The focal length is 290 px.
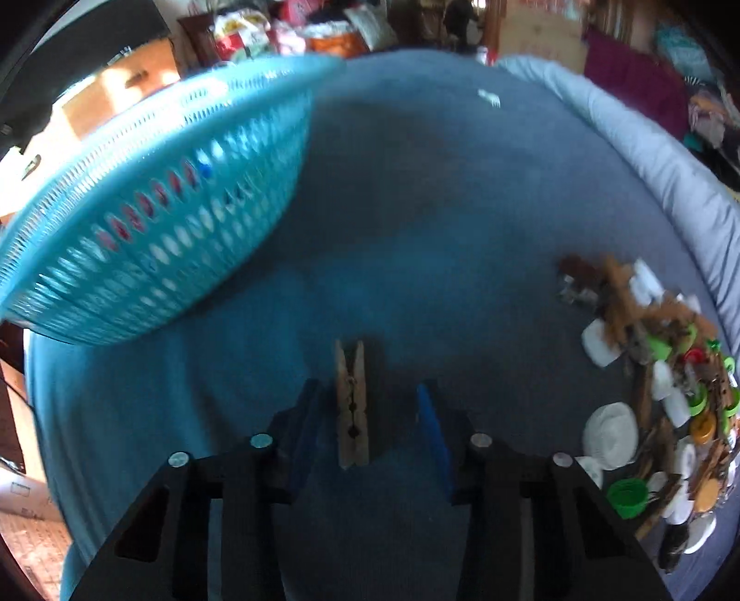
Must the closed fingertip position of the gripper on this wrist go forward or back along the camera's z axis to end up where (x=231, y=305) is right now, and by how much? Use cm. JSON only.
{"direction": "forward", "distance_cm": 2.7}

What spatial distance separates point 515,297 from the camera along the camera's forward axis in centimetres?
16.1

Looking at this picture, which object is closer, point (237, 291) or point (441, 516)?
point (441, 516)

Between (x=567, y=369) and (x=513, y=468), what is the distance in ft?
0.35

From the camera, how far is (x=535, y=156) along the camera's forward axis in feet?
0.88

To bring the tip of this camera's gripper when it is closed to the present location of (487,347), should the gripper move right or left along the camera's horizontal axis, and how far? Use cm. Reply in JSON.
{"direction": "right", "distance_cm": 6.3}

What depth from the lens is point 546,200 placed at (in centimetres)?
22.0

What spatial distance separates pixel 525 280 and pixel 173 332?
0.23 meters

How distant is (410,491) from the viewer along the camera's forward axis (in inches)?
4.22

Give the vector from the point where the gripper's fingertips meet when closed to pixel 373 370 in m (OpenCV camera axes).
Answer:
(0.001, -0.009, 0.008)

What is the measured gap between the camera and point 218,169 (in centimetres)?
8.5

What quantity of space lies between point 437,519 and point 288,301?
138 mm

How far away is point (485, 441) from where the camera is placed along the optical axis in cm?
7.4

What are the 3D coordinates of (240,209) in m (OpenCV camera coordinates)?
(-0.059, -0.047, 0.115)

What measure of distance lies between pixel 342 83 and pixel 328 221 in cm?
43.9

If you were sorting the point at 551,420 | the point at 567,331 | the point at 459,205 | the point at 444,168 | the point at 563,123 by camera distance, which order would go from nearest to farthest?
1. the point at 551,420
2. the point at 567,331
3. the point at 459,205
4. the point at 444,168
5. the point at 563,123

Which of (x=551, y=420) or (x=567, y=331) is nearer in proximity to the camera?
(x=551, y=420)

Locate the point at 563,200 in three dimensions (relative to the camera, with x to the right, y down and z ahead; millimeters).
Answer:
(197, -114, 222)

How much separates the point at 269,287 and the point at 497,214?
0.592ft

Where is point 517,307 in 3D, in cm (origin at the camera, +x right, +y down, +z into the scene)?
(9.0, -0.3, 15.7)

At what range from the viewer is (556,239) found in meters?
0.19

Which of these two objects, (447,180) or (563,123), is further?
(563,123)

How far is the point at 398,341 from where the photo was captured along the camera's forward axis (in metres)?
0.14

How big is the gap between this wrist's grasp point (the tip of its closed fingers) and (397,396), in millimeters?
13

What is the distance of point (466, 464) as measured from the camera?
0.07 metres

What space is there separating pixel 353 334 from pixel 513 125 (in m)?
0.41

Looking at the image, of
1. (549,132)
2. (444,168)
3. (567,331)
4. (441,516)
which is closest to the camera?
(441,516)
